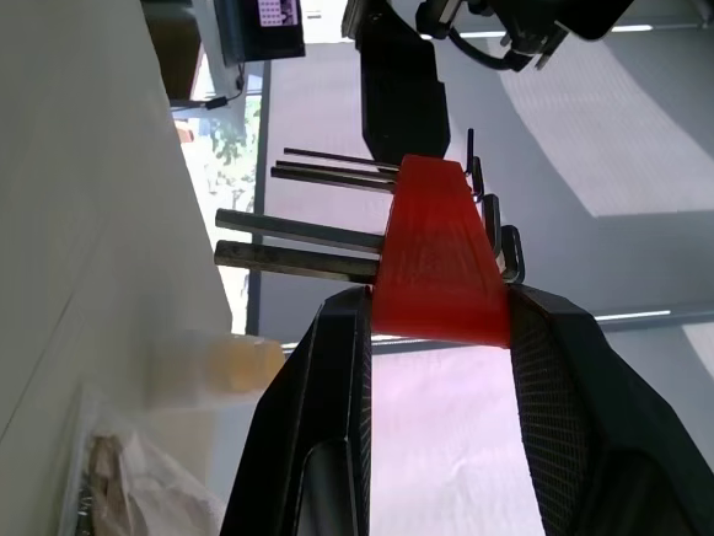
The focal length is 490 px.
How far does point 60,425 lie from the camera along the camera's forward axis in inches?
12.01

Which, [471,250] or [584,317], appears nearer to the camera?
[584,317]

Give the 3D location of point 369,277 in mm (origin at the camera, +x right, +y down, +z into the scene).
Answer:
(3, 2, 110)

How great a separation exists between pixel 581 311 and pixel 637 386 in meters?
0.017

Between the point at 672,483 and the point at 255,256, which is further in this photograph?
the point at 255,256

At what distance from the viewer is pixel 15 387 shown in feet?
0.897

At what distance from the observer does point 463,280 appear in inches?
4.01

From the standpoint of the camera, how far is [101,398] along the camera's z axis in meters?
0.355

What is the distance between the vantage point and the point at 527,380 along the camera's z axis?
83 mm

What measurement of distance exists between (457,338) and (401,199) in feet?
0.143

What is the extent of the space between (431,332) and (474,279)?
0.60 inches

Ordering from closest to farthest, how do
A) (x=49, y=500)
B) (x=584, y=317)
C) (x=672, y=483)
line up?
(x=672, y=483) < (x=584, y=317) < (x=49, y=500)

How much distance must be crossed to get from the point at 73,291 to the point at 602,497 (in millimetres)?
367

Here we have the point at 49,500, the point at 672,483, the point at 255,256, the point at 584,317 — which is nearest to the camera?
the point at 672,483

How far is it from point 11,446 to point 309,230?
0.257m

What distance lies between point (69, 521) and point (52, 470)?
36 millimetres

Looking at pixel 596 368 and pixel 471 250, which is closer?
pixel 596 368

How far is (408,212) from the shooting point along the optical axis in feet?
0.399

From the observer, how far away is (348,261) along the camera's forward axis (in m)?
0.111

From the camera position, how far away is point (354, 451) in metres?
0.062

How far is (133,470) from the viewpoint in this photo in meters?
0.363

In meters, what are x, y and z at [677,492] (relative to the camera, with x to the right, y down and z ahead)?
(0.037, 0.026, 0.055)

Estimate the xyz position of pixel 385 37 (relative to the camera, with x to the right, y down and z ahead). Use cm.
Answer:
(1.1, -9.1, 19.1)
